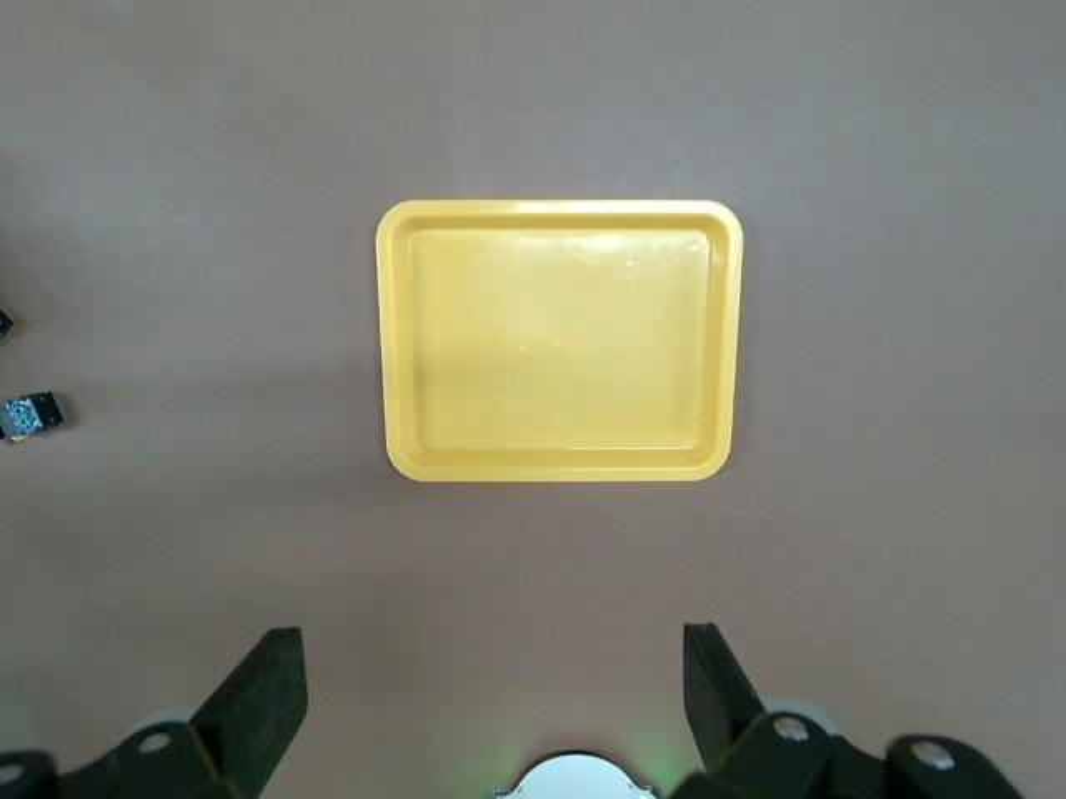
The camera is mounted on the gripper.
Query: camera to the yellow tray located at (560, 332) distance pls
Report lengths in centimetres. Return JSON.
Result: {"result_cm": 63.0}
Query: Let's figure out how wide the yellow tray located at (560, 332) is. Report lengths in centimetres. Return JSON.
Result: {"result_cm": 33.3}
